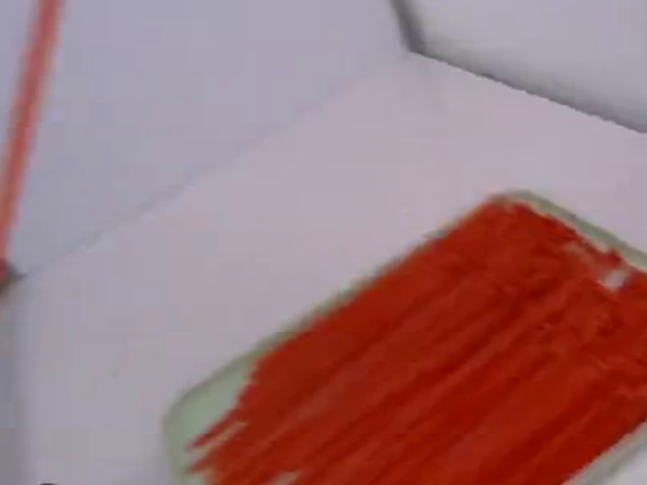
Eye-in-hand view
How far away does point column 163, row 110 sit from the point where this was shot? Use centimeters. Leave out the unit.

82.1

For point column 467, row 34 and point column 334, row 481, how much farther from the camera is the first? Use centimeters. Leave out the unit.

40.8

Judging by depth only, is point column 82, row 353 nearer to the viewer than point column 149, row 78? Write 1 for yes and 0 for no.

1

